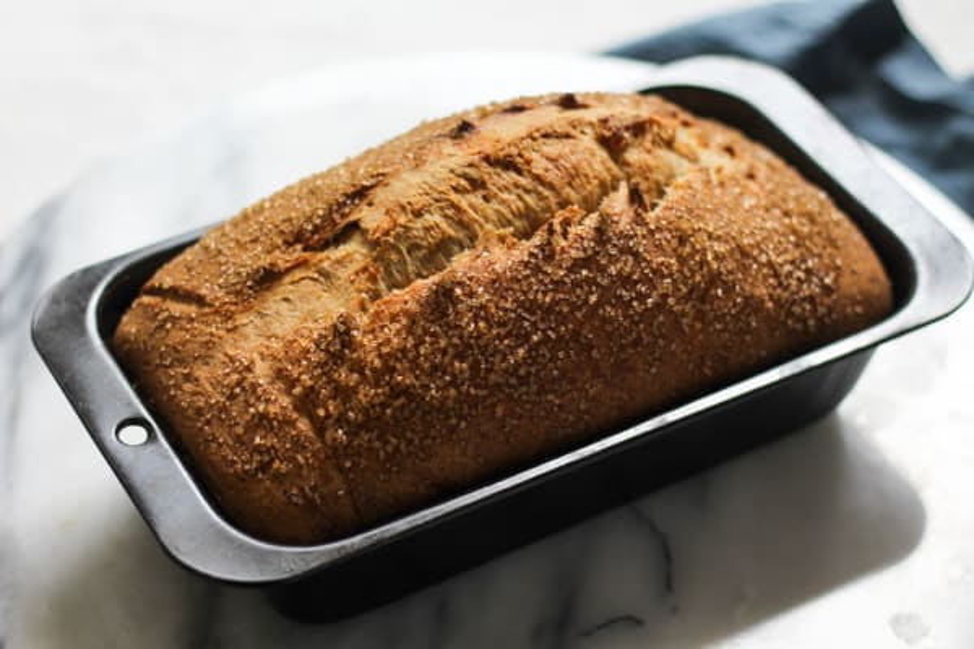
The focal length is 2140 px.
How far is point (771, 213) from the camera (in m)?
0.649
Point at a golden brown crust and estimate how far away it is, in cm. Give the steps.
Location: (484, 302)
Edge pixels: (146, 393), (835, 211)
Size in pixels = sqrt((835 - 146)^2 + (393 - 211)^2) = 713 px
Actual size: about 20.5 cm
Distance = focal length * actual size / size in pixels = 2140 * 20.5 / 713 = 61.5 cm
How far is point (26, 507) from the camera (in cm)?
65.3
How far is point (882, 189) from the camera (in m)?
0.680
